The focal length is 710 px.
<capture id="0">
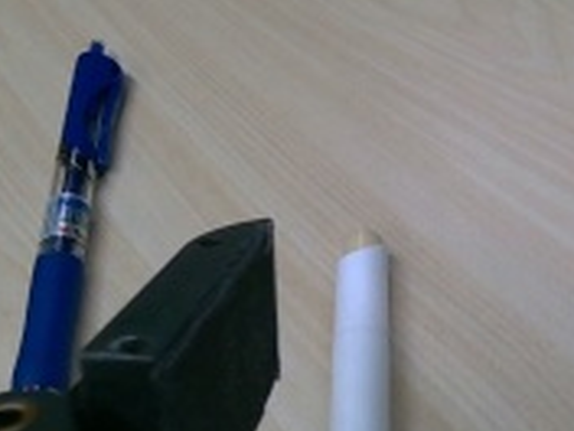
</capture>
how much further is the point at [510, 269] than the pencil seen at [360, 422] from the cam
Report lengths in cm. 2.3
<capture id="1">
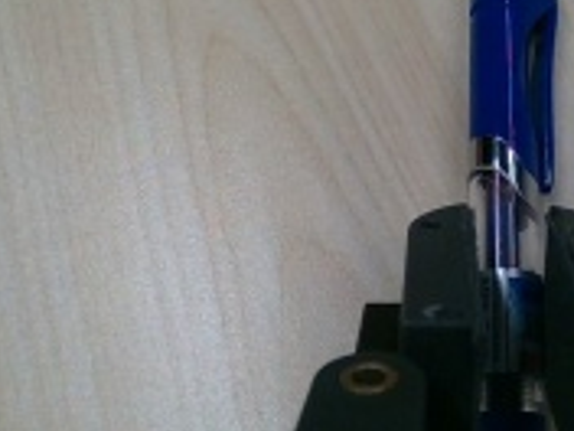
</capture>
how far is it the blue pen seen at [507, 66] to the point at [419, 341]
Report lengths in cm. 4.6
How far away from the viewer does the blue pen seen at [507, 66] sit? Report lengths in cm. 9.6
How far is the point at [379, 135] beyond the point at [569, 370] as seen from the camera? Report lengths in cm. 5.3
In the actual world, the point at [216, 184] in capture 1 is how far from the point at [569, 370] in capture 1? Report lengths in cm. 7.2
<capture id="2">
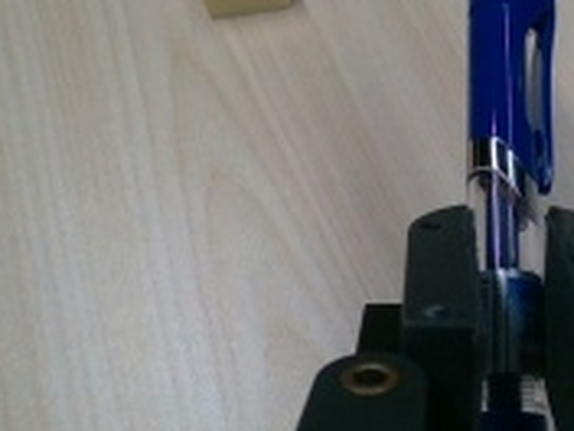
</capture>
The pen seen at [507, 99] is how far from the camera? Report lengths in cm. 9.2
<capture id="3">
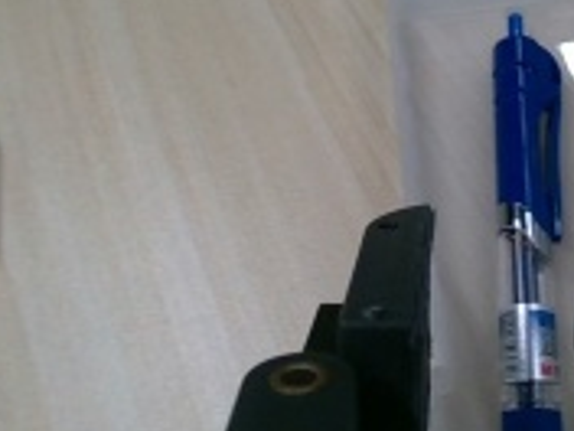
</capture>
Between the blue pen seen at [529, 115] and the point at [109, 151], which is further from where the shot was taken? point at [109, 151]
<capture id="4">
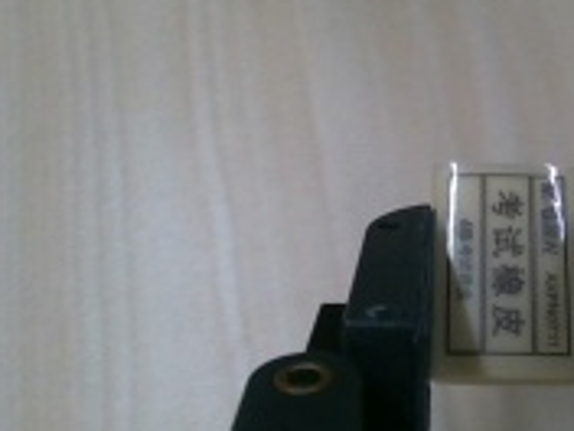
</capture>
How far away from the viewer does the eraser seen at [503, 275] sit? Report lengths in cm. 8.4
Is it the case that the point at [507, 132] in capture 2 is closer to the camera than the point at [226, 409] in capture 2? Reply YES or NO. YES
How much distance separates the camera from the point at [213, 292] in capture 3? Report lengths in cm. 16.6
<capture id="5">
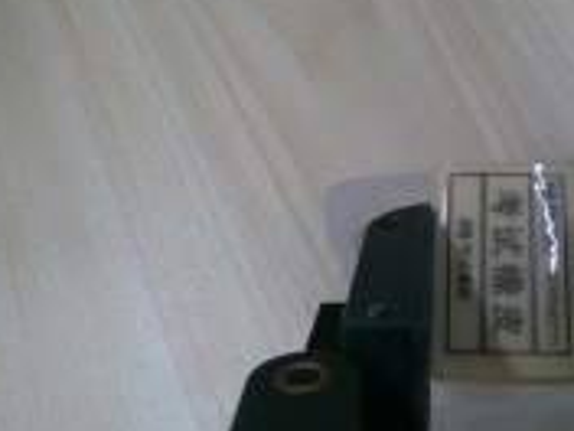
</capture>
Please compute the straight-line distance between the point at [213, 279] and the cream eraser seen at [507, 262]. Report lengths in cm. 7.7
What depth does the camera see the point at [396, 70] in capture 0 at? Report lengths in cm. 22.7
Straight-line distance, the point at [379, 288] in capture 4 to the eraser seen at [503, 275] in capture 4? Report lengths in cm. 1.8
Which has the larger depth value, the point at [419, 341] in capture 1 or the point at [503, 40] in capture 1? point at [503, 40] in capture 1
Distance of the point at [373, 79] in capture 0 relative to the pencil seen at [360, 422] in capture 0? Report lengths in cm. 11.8
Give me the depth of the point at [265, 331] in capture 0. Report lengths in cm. 9.6
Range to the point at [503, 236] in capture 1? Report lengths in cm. 8.9
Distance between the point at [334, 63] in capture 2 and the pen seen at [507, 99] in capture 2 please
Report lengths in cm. 10.0
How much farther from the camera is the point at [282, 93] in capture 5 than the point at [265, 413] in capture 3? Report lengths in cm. 9.8
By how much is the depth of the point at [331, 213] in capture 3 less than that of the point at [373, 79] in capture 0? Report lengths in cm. 6.1
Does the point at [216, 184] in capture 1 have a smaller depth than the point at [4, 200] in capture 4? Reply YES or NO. YES
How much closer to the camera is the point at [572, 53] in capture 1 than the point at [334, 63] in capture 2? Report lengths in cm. 6.3
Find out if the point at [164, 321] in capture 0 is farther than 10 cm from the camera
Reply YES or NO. NO
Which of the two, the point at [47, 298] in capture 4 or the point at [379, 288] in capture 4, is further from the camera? point at [47, 298] in capture 4
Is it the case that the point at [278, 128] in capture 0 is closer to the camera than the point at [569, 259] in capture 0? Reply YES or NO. NO
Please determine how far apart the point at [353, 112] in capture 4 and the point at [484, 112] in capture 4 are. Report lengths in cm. 3.1
